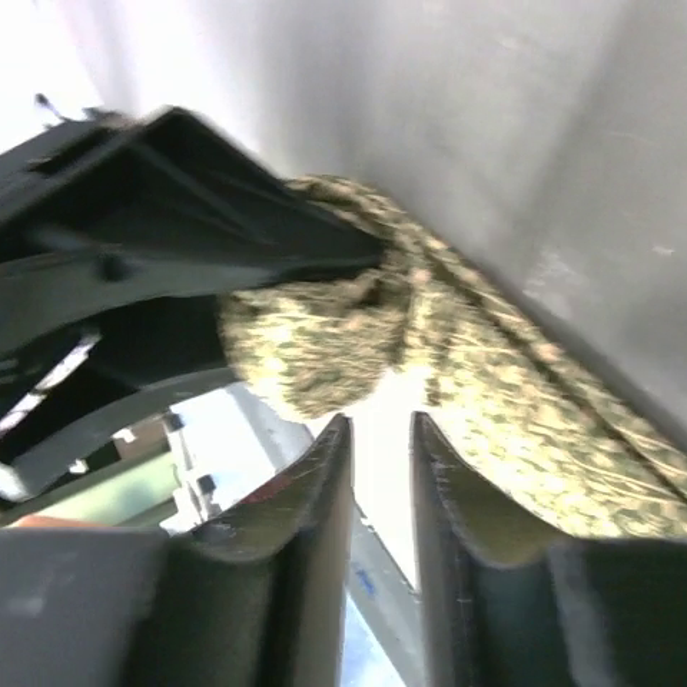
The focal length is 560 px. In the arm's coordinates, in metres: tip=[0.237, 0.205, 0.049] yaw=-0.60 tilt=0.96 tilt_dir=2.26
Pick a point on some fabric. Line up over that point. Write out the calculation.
Fabric: at (515, 404)
Going straight down, the gripper lands at: (473, 378)
Error right in the image ≈ 0.015 m
Error up in the image ≈ -0.001 m
Image right, in the arm's axes = (cos(yaw), sin(yaw)) = (cos(-0.60), sin(-0.60)) = (0.825, -0.565)
Image up, in the arm's axes = (-sin(yaw), cos(yaw)) = (0.565, 0.825)
Move = error right · image right + error up · image up = 0.015 · (0.825, -0.565) + (-0.001) · (0.565, 0.825) = (0.012, -0.009) m
New position = tip + move = (0.237, 0.205) + (0.012, -0.009) = (0.249, 0.196) m
Length of the move = √(0.012² + (-0.009)²) = 0.015 m
Lined up already (within 0.02 m)? 0.015 < 0.02, so yes
